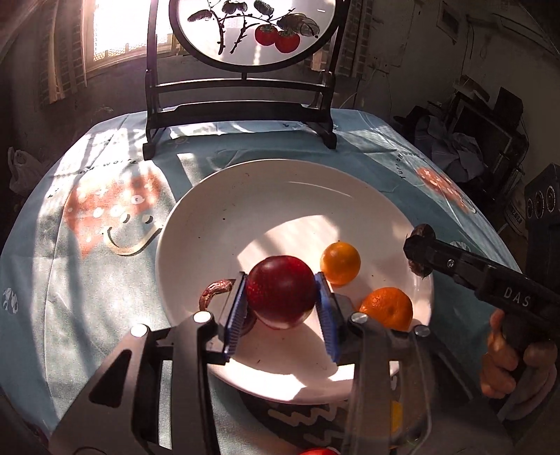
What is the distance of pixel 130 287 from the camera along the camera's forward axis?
0.15 metres

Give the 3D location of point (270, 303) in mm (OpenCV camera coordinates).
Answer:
(-4, 38, 96)

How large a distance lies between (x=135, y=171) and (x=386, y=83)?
132.1cm

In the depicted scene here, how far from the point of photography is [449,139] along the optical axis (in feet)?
2.89

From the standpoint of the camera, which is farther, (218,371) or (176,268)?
(176,268)

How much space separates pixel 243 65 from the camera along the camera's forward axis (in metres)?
0.31

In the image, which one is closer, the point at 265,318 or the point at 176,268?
the point at 265,318

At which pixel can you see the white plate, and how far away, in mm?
(280,195), 255 mm

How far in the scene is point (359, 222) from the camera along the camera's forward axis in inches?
9.63

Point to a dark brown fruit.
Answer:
(215,292)

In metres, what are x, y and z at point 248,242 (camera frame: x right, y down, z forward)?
(-0.030, 0.020, 0.206)

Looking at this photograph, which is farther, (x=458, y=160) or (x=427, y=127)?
(x=427, y=127)

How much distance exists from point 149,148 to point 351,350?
1.242ft

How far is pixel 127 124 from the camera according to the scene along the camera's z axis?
391 millimetres

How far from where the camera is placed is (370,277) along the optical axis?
0.642ft

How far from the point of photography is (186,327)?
0.227 ft

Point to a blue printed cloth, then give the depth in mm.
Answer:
[104, 217], 195 mm

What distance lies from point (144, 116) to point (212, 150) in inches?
12.44

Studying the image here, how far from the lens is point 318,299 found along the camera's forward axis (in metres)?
0.10

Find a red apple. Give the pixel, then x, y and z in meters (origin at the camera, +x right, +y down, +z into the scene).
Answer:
(280, 292), at (0.000, 0.033, 0.096)

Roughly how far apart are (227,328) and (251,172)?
207 mm
